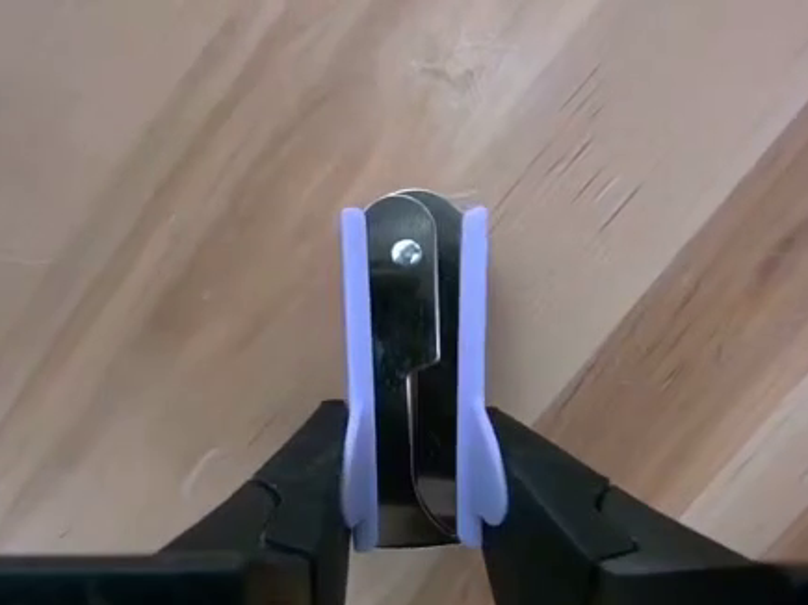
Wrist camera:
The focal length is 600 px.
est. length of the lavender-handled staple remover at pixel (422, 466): 56 mm.
